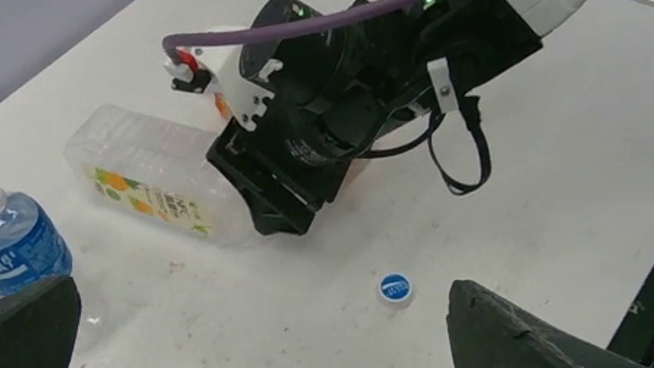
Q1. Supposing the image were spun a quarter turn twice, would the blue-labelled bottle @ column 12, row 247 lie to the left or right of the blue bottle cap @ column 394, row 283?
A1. right

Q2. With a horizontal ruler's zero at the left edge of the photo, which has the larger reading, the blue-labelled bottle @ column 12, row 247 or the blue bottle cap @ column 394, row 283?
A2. the blue bottle cap

